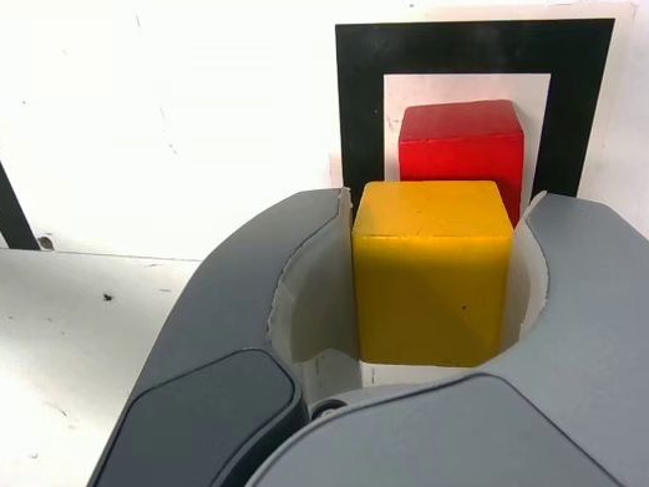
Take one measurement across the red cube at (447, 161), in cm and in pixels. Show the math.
Actual size ≈ 4.0 cm
Edge pixels: (397, 161), (523, 161)
Size in the image = 523 - 397 = 126 px
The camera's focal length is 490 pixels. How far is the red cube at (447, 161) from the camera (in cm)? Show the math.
Distance = focal length · actual size / size in the image = 490 · 4.0 / 126 = 15.6 cm
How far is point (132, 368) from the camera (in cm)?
30.1
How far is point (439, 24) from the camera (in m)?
0.174
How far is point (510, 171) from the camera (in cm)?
15.5
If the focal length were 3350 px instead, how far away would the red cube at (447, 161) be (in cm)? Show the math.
Distance = focal length · actual size / size in the image = 3350 · 4.0 / 126 = 106.3 cm
